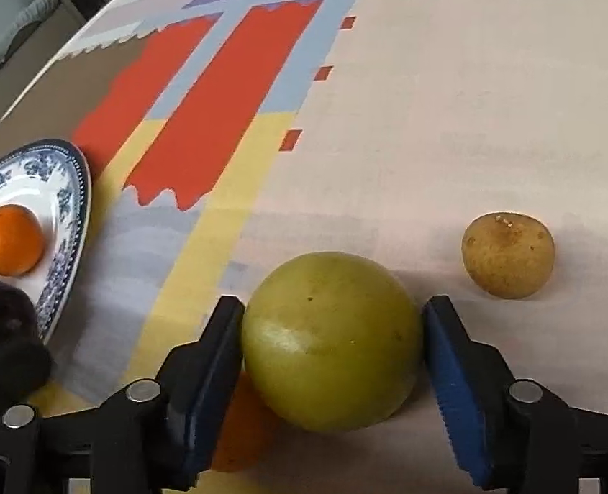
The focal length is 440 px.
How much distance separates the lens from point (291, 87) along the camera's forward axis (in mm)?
219

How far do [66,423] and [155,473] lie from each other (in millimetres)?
23

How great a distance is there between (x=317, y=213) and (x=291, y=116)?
62mm

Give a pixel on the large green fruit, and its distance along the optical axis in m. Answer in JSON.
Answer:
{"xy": [332, 340], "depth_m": 0.096}

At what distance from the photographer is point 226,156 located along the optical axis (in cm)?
20.6

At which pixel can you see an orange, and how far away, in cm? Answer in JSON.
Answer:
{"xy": [241, 433], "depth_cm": 10.8}

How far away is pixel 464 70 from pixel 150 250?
0.544 feet

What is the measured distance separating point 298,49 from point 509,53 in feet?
0.389

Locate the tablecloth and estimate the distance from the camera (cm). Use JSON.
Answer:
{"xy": [507, 95], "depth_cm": 16.8}

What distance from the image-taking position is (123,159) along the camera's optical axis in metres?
0.236

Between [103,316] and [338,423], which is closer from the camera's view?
[338,423]

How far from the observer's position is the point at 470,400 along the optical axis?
0.078 meters

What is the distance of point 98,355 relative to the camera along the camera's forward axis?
0.166m

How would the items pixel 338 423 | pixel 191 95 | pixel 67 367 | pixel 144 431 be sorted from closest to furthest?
pixel 144 431 < pixel 338 423 < pixel 67 367 < pixel 191 95

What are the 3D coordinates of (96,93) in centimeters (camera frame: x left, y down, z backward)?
(16.3, -11.3, -30.4)

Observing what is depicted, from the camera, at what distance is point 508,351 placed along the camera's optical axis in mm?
118

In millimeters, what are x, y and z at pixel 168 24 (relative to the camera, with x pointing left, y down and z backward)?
(120, -187, -334)

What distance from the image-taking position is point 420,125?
17.5 centimetres

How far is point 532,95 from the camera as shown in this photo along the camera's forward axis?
0.164 m

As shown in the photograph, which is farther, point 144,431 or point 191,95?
point 191,95
